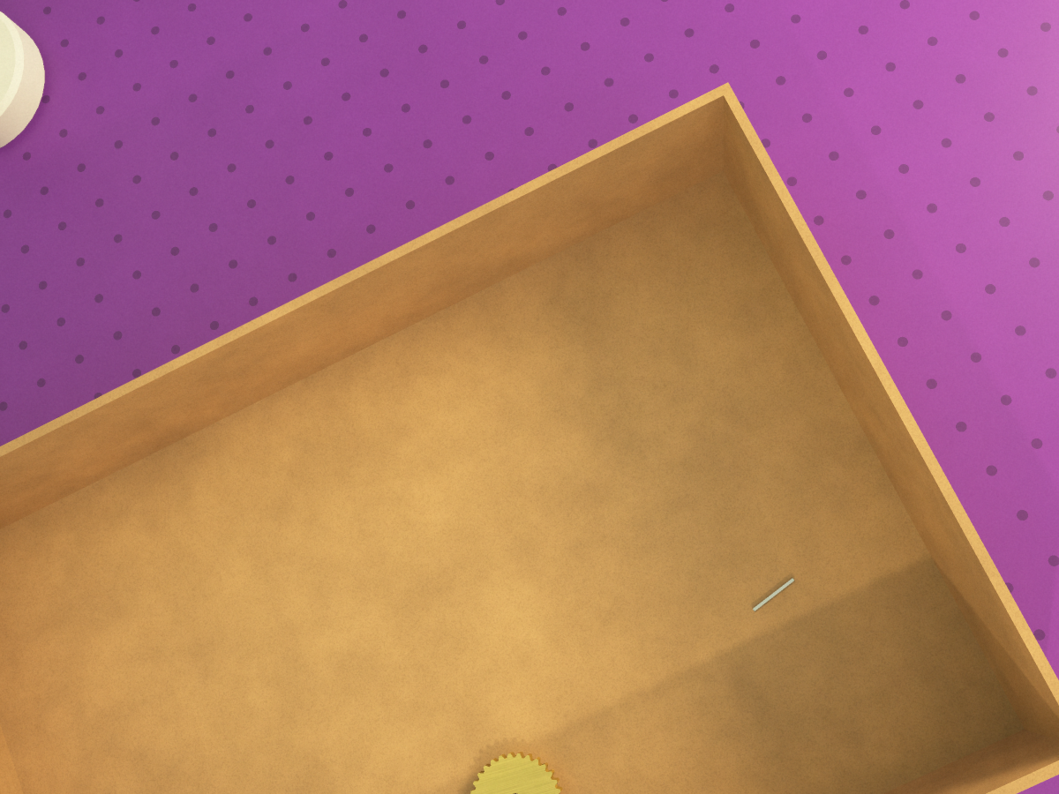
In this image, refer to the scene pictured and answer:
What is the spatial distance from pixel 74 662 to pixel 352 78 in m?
0.44

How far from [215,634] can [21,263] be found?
0.31 m

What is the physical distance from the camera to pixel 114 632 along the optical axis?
31.50 inches

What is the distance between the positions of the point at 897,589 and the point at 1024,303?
0.642 ft

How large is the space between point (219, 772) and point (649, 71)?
0.54 metres

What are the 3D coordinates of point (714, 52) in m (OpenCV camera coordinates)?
(0.124, -0.232, 0.813)

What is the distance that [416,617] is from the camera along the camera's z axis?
2.530 ft

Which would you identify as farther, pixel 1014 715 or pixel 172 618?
pixel 172 618

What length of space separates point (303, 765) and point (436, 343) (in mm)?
283

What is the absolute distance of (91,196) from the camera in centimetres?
86.5

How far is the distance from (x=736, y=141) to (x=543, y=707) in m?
0.36

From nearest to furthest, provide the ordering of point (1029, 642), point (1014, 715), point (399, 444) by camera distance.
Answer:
point (1029, 642) → point (1014, 715) → point (399, 444)

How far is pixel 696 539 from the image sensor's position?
753mm

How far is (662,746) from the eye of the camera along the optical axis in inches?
28.88

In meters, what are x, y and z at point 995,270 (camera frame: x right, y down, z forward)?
(0.292, -0.079, 0.758)

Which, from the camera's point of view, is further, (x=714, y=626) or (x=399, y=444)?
(x=399, y=444)

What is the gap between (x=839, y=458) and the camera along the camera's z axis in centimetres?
74.9

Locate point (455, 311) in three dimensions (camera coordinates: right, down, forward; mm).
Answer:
(-49, -57, 804)

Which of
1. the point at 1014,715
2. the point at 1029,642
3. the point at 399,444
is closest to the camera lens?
the point at 1029,642

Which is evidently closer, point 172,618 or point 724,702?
point 724,702

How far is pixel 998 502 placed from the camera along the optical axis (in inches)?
28.84

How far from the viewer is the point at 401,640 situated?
0.77 metres

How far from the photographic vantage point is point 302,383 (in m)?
0.81
